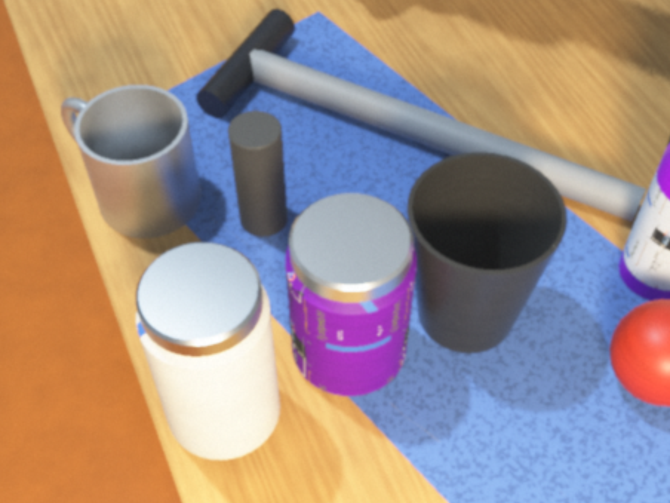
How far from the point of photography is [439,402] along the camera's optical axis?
567mm

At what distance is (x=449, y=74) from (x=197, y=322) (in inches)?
15.24

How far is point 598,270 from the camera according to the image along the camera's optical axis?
2.066 feet

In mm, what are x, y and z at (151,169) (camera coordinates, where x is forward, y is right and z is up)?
(597, -119, 53)

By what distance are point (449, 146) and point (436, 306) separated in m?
0.171

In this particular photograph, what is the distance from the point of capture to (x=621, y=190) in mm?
641

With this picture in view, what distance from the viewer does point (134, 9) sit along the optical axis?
80.2 cm

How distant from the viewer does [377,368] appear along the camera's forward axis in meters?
0.544

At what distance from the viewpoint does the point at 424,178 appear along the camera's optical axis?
0.542 meters

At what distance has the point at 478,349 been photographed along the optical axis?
0.584 meters

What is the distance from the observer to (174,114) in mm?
638

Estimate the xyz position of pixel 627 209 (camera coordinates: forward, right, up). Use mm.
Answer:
(641, 205, 29)

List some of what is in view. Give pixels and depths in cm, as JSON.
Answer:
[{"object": "jar", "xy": [350, 293], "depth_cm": 48.1}, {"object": "cylinder", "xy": [258, 172], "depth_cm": 59.5}, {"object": "cup", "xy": [482, 233], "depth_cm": 59.5}]

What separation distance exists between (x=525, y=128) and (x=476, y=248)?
153 mm
